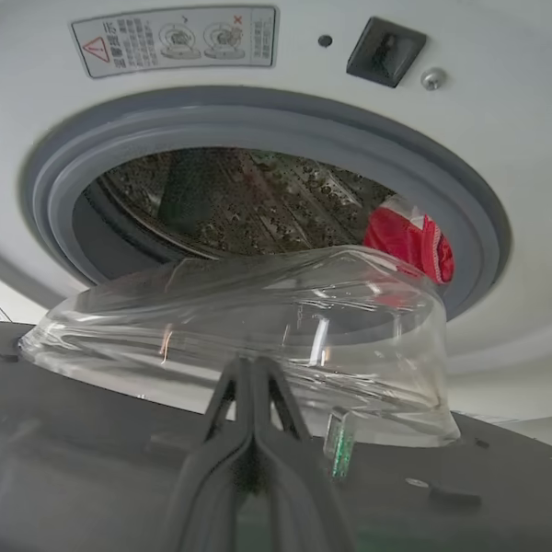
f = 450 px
Q: need width of the warning sticker seen at (191, 35)
[A] 2.1cm
[B] 0.5cm
[C] 1.0cm
A: A
